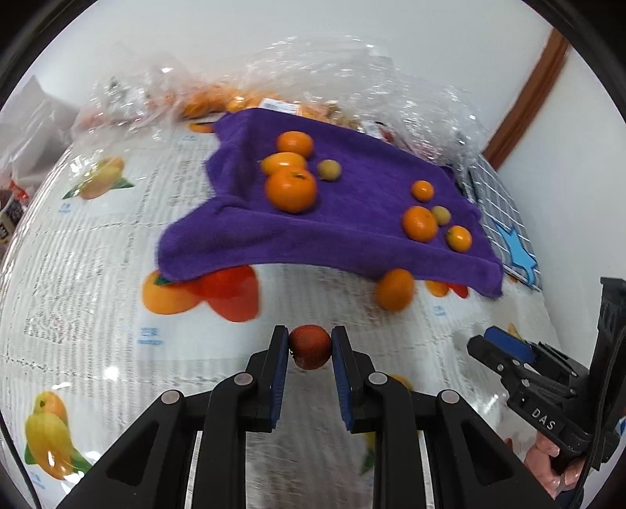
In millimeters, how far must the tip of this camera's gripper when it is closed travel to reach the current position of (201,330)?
66

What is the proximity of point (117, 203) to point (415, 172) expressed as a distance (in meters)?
0.40

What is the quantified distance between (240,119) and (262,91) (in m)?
0.12

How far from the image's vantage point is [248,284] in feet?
0.54

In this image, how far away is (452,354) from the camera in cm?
18.7

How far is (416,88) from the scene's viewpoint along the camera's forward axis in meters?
0.30

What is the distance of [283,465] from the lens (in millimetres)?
104

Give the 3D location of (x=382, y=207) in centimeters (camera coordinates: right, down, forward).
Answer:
(8.6, -7.5, 26.4)

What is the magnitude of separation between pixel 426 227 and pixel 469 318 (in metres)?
0.11

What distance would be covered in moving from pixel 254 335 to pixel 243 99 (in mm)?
338

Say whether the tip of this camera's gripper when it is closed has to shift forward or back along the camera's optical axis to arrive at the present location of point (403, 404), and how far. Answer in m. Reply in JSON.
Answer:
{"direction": "back", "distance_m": 0.067}

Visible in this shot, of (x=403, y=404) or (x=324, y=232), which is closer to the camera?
(x=403, y=404)

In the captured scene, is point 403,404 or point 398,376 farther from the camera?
point 398,376

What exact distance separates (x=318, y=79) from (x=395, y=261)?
340 mm

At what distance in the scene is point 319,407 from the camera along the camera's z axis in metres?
0.13

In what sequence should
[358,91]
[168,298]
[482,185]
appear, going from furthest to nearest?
[482,185] > [358,91] > [168,298]

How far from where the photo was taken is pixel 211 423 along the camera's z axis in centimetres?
5.6

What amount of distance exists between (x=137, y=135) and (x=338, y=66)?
1.097 feet

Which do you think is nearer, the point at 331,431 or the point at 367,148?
the point at 331,431

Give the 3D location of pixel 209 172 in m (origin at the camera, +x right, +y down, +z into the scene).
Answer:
(-0.087, -0.086, 0.185)

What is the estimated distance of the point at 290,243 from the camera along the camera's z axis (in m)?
0.17

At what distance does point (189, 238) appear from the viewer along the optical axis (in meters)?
0.14

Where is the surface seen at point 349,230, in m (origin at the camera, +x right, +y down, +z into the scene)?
(0.030, -0.030, 0.173)

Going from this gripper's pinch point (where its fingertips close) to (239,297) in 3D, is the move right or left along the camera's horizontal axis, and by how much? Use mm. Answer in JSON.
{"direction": "left", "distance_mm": 46}

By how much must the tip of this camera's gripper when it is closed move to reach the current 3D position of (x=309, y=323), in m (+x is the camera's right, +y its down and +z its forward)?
(0.001, 0.001, 0.034)

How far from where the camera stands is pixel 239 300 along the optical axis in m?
0.16

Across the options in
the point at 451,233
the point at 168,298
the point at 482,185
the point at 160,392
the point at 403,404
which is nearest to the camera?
the point at 403,404
